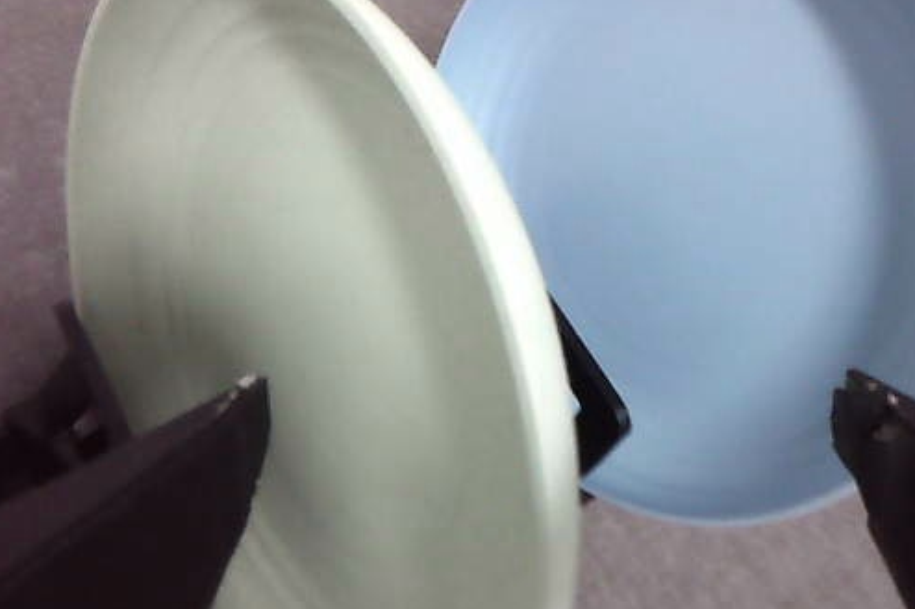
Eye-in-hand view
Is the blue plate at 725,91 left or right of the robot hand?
right

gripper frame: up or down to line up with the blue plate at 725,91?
up

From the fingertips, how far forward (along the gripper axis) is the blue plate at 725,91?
about 5.7 inches

